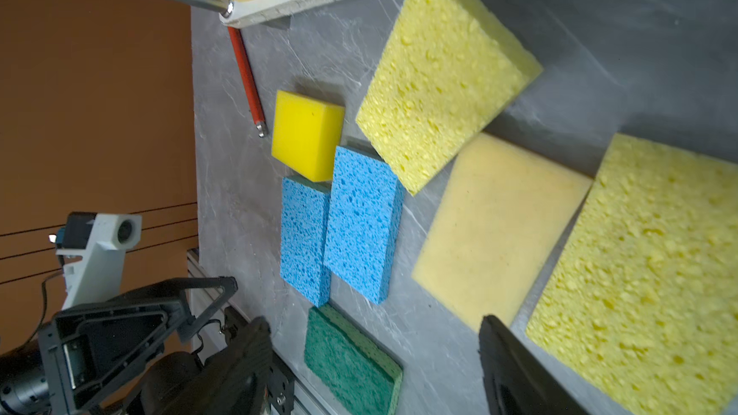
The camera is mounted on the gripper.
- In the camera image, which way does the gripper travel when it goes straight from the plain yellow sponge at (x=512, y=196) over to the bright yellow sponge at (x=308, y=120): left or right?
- left
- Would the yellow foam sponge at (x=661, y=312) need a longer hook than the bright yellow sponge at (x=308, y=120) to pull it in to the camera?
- no
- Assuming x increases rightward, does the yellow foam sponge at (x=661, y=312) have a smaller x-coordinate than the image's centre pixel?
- no
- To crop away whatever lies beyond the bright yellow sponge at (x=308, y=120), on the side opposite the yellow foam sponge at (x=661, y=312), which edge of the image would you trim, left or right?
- left
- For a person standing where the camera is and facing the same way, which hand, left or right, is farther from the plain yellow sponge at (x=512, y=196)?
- left
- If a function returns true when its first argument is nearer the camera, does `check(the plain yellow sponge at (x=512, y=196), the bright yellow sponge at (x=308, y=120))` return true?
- yes
